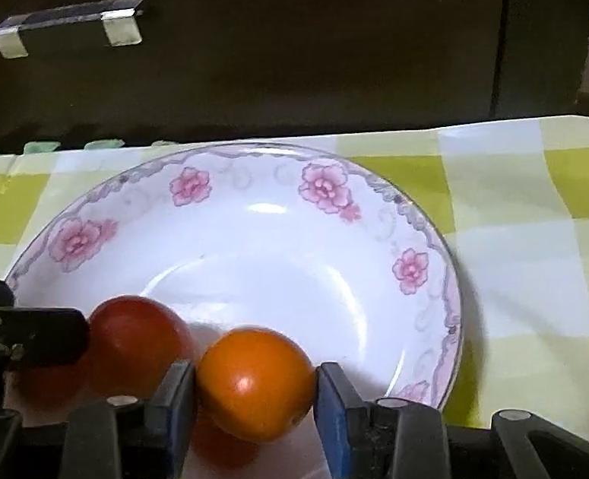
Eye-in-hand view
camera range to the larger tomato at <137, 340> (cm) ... 18.0
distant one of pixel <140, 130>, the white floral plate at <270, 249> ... pixel <140, 130>
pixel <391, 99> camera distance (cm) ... 29.7
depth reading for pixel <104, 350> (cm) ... 17.9
